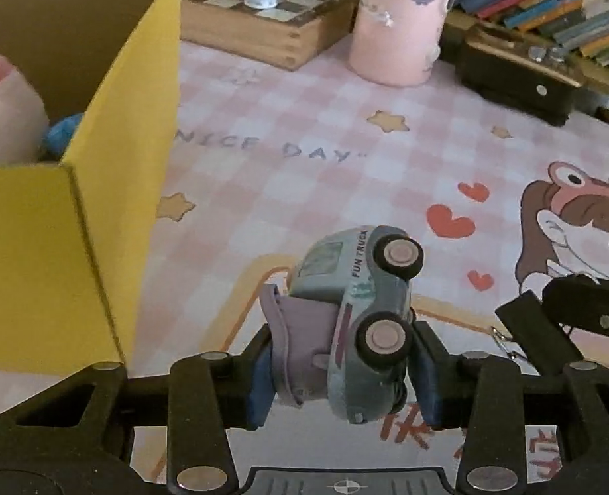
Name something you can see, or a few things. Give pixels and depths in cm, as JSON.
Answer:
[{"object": "pink-and-white checked desk mat", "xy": [321, 116], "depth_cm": 38.9}, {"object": "small grey-blue toy truck", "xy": [370, 321], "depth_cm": 12.6}]

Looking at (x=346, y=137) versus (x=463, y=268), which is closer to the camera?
(x=463, y=268)

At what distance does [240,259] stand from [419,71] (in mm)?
284

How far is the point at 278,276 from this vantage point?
265 mm

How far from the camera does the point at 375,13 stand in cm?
40.9

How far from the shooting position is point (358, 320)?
129mm

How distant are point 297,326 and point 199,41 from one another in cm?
41.0

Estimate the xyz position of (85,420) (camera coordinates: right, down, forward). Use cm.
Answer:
(-3.8, 3.0, 7.6)

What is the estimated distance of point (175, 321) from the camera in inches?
9.28

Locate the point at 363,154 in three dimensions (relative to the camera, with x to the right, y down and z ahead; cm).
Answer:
(4.3, -6.8, 35.9)

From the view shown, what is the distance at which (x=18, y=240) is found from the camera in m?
0.143

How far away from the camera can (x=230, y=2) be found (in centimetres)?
44.5

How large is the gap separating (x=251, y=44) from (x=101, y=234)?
1.109 feet

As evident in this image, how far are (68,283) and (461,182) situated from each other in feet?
0.917

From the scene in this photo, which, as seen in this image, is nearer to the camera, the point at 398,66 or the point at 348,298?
the point at 348,298

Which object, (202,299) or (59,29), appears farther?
(59,29)

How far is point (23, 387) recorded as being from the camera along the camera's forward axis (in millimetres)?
195

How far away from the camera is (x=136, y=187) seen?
0.222 m
